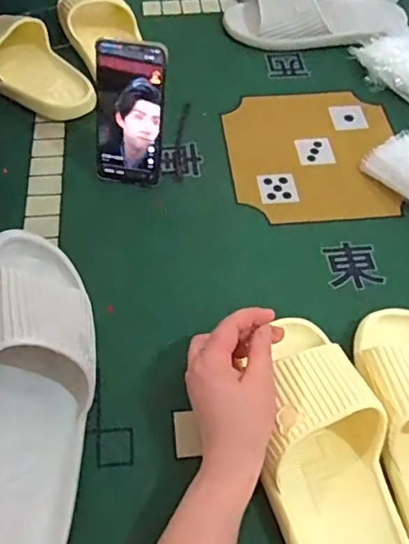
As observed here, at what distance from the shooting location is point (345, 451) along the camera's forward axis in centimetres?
47.1

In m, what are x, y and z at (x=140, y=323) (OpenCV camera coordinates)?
(-0.063, 0.050, 0.551)

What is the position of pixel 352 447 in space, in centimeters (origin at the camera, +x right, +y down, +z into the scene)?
(12.1, 14.3, 47.3)

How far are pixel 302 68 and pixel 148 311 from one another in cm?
44.4

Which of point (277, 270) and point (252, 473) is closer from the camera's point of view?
point (252, 473)

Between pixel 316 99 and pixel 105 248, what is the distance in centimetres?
37.6

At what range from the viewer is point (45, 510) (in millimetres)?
422

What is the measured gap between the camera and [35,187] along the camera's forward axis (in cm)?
64.7

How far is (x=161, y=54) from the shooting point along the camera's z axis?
558 mm

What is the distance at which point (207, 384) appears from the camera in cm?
43.5

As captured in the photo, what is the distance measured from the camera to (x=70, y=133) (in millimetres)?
704

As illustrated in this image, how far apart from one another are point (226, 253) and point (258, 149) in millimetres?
175

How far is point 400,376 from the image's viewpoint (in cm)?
47.3

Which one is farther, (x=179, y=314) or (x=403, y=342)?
(x=179, y=314)

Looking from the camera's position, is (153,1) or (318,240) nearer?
(318,240)

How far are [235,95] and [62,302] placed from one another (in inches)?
16.31

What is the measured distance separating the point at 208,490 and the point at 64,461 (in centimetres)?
11.9

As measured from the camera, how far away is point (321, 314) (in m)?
0.56

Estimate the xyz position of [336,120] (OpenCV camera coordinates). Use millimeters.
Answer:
(175, -202, 728)

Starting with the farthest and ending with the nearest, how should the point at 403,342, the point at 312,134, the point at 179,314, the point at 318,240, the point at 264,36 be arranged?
the point at 264,36 → the point at 312,134 → the point at 318,240 → the point at 179,314 → the point at 403,342

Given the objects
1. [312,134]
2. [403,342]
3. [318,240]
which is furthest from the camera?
[312,134]

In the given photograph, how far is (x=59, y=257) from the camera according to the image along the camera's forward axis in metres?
0.53

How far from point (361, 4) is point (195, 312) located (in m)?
0.58
